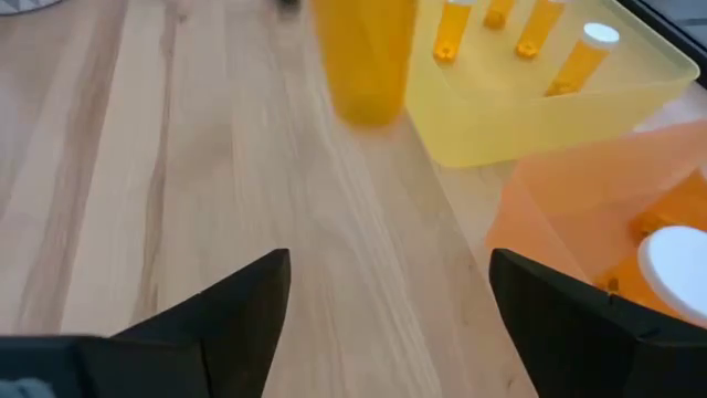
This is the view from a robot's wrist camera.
Q1. Distance between end-effector fingertips and the orange bin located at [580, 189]? I need it in centimeters. Roughly is fine.
A1. 18

Q2. What vertical offset, in the gripper frame, lies between the bottle located at [600, 39] and the gripper's approach axis? I need it in centimeters. Roughly is fine. Positive means up.
A2. +8

Q3. How far away from the fingertips is the white cap located at [674, 249]? I need it in centimeters. Roughly is fine.
A3. 14

Q4. How big is the sideways gap from the hand to the bottle located at [600, 39], and which way? I need it in centimeters. Roughly is fine. Positive means left.
A4. -17

